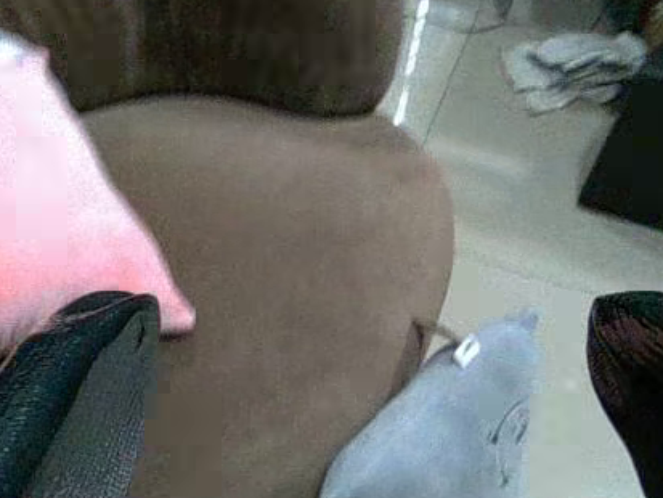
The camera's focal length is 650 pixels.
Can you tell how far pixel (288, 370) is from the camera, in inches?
The camera is 21.4 in from pixel (288, 370).
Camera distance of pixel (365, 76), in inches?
31.8 in from the camera.
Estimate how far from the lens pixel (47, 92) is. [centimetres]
Approximately 57.6 cm.
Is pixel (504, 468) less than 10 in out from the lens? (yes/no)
No.
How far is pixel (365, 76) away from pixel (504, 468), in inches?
My estimate is 18.8 in.
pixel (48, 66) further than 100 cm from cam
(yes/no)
No.
